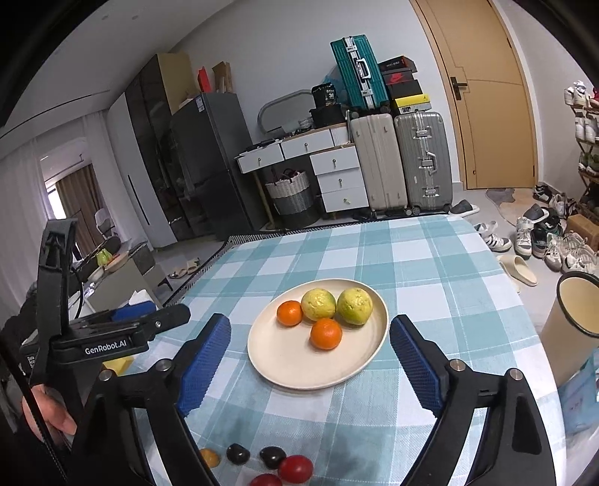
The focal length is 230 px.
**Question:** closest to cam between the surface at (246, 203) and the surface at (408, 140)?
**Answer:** The surface at (408, 140).

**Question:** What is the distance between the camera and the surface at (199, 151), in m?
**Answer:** Close to 1.82 meters.

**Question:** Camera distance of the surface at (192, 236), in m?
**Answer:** Somewhere near 2.64 meters.

